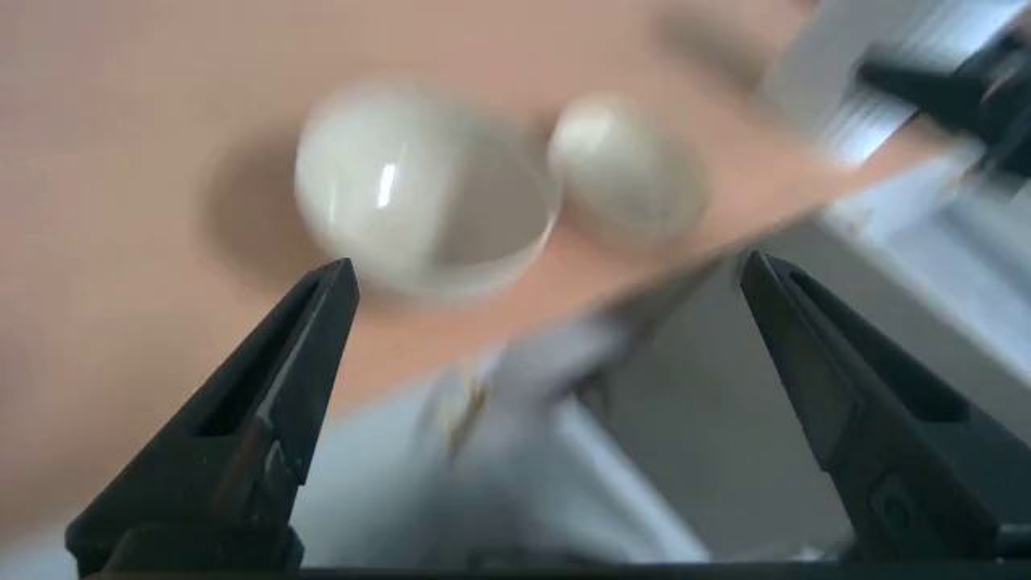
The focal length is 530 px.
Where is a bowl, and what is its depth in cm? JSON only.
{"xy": [430, 194], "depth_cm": 33.5}
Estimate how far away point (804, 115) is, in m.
0.538
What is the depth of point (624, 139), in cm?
46.0
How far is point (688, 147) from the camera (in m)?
0.493
